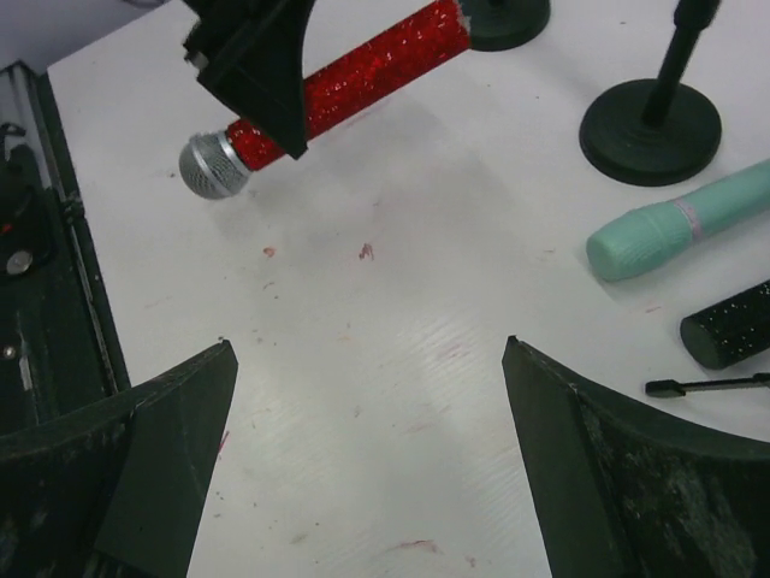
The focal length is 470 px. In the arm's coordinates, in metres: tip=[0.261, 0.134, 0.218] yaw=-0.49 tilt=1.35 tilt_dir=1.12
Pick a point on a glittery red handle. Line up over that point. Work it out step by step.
Glittery red handle: at (431, 36)
Where the gripper would land: (429, 454)
Error right in the picture ≈ 0.027 m
Error up in the picture ≈ 0.233 m
Picture right, in the arm's axes = (cos(yaw), sin(yaw)) = (cos(-0.49), sin(-0.49)) = (0.882, -0.471)
Picture up, in the arm's axes = (-sin(yaw), cos(yaw)) = (0.471, 0.882)
Move = error right × picture right + error up × picture up = 0.027 × (0.882, -0.471) + 0.233 × (0.471, 0.882) = (0.134, 0.193) m
Goal = tip + move = (0.261, 0.134) + (0.134, 0.193) = (0.395, 0.327) m
Length of the move = √(0.134² + 0.193²) = 0.235 m
Already lined up (within 0.02 m)? 0.235 ≥ 0.02, so no
